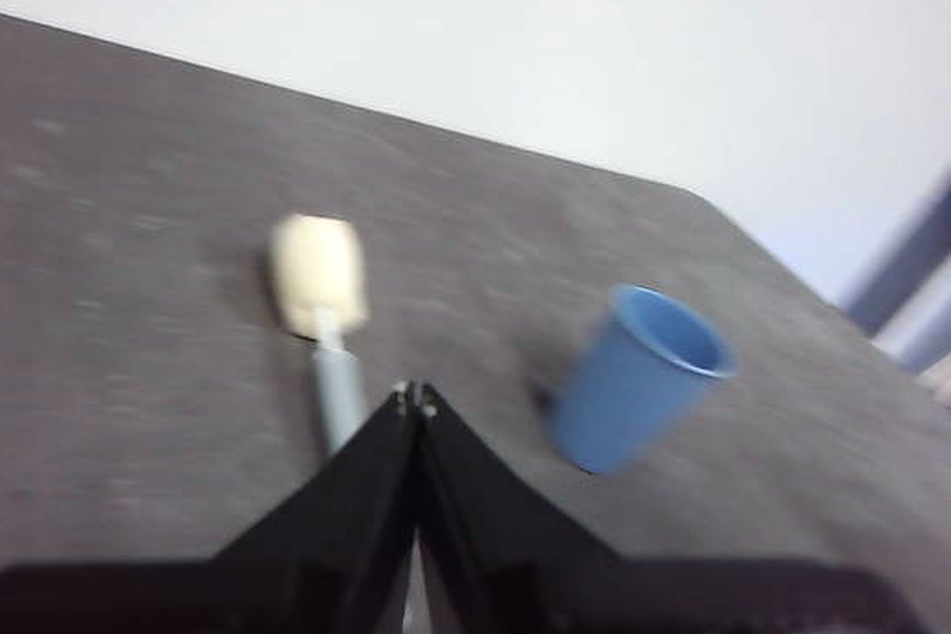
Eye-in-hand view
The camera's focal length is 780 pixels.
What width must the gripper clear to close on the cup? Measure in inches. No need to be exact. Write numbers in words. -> Three inches
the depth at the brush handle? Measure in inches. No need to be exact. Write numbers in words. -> Seventeen inches
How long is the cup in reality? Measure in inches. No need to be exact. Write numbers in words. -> Five inches
